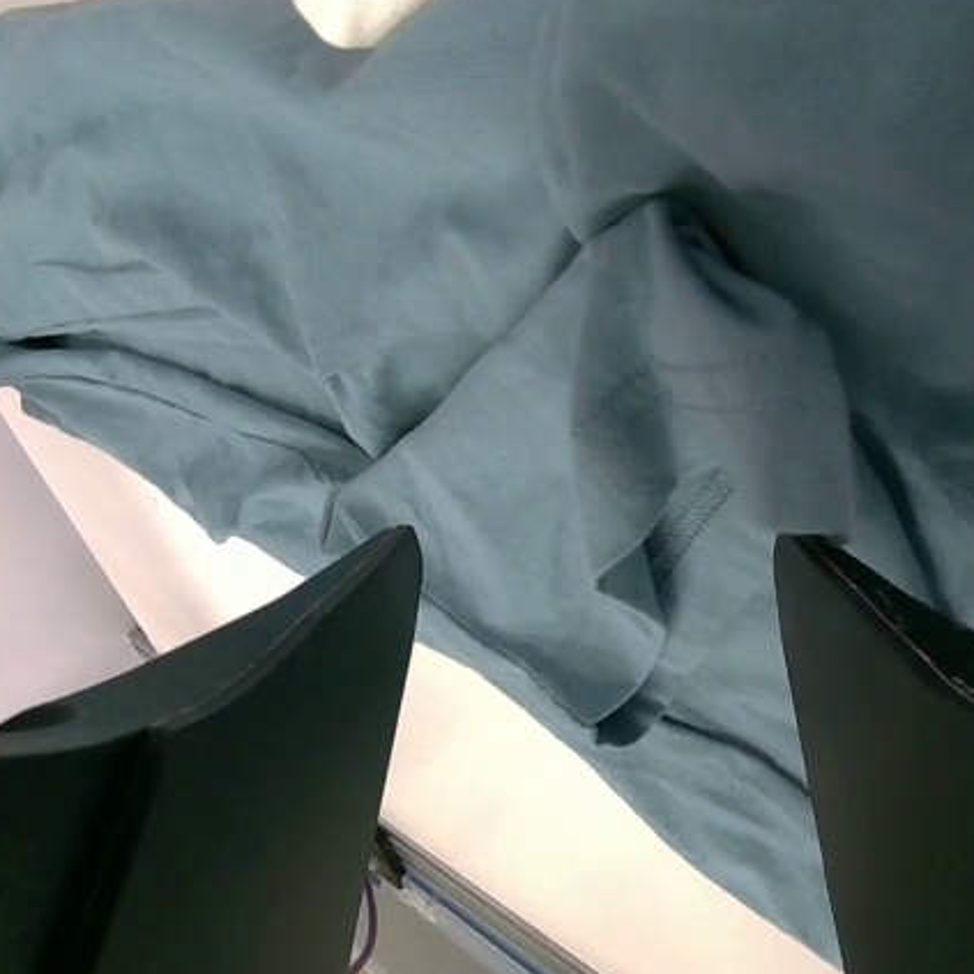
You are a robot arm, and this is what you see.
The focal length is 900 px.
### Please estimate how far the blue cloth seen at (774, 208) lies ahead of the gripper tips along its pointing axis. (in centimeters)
2.4 centimeters

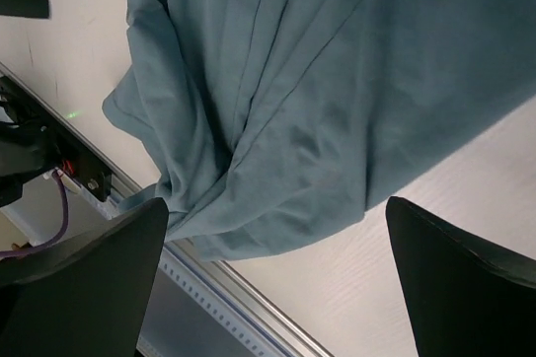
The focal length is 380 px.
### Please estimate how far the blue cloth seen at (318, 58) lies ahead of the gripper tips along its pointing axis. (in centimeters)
8.5 centimeters

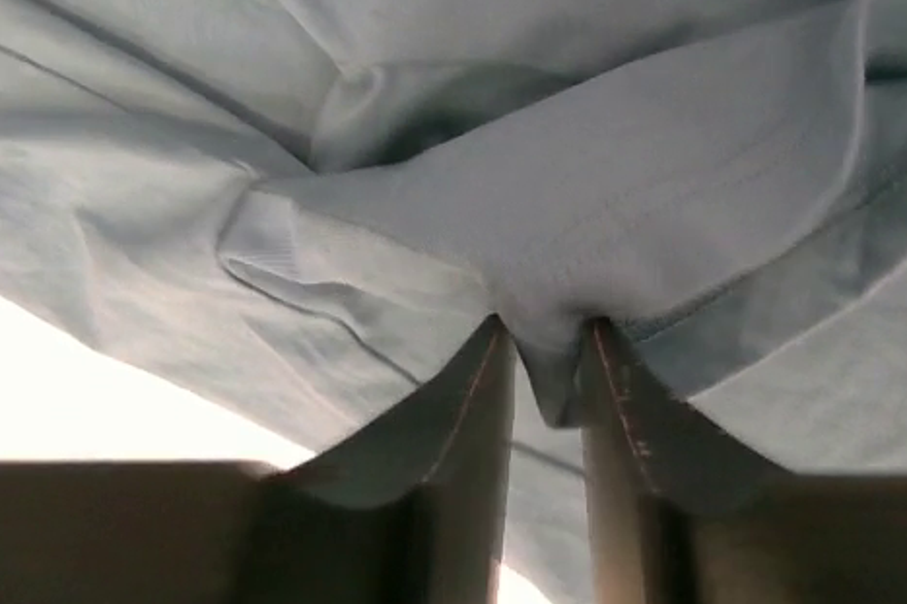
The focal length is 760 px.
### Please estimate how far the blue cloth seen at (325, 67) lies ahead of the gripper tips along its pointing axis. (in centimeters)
8.8 centimeters

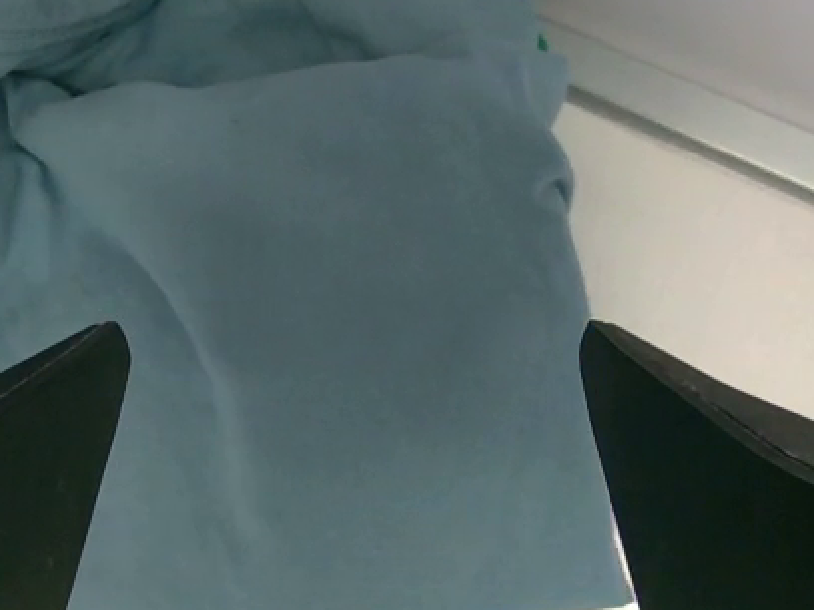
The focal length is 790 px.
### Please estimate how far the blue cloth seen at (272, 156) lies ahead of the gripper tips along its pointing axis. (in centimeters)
7.6 centimeters

